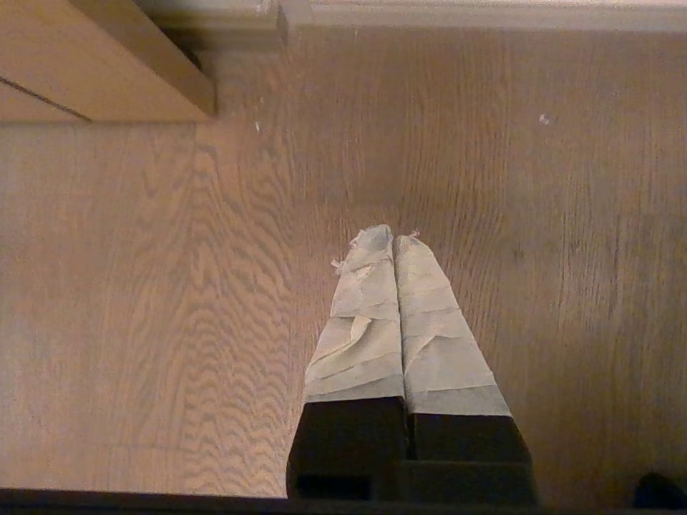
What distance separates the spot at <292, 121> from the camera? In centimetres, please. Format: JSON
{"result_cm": 56.9}
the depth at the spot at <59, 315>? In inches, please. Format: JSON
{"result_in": 23.2}
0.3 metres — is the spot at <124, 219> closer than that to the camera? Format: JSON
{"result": false}
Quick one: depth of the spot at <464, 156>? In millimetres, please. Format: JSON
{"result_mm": 559}
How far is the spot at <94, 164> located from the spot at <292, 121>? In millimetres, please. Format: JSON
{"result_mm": 255}
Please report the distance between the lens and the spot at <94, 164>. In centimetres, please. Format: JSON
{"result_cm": 58.0}
